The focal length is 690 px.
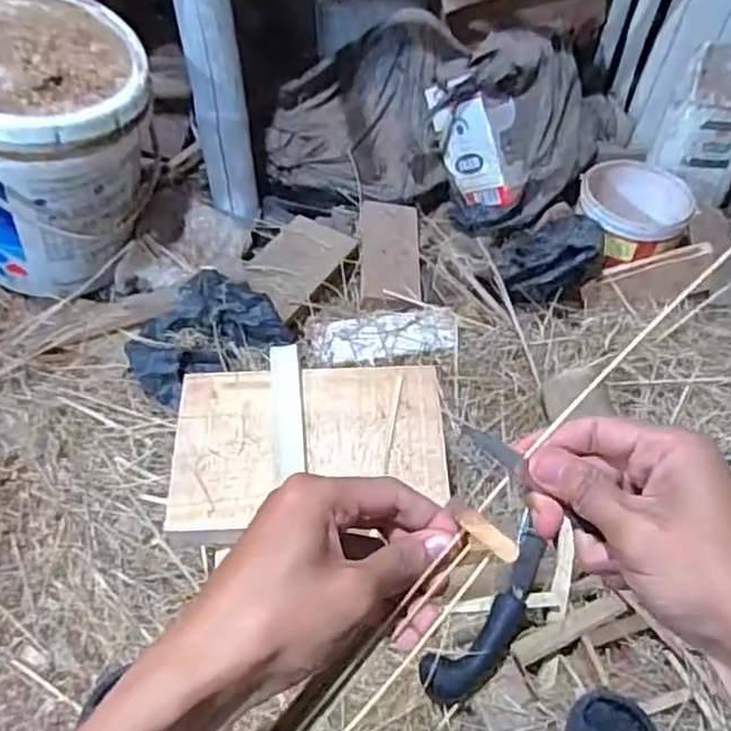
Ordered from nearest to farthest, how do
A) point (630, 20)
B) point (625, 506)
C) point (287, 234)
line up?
point (625, 506), point (287, 234), point (630, 20)

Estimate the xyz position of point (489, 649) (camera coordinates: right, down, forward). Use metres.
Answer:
(0.137, 0.312, 0.741)

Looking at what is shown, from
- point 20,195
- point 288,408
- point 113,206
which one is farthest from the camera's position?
point 113,206

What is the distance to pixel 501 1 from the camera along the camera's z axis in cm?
133.2

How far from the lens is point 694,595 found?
255 millimetres

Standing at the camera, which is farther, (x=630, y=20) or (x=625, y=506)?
(x=630, y=20)

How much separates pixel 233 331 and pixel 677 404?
0.637 m

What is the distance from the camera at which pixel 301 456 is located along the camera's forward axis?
0.733m

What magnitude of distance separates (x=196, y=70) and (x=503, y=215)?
1.710ft

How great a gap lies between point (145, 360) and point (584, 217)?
683mm

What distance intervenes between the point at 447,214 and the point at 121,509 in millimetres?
741

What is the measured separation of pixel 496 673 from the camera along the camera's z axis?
0.784 m

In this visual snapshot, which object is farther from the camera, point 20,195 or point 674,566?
point 20,195

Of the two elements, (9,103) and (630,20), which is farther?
(630,20)

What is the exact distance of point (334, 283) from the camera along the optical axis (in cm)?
110.5

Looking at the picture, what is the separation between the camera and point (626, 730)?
0.708 m

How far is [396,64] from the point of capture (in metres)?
1.225

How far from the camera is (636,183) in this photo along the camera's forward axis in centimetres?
113.5

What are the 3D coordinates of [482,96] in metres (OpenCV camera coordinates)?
(0.190, -0.430, 1.122)

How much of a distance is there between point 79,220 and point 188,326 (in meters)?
0.201

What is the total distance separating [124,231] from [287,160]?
0.321 metres

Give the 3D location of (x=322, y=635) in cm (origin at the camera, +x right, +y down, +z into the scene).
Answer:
(-1.5, 9.9, 25.0)

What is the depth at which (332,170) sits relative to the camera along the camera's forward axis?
1.227 metres
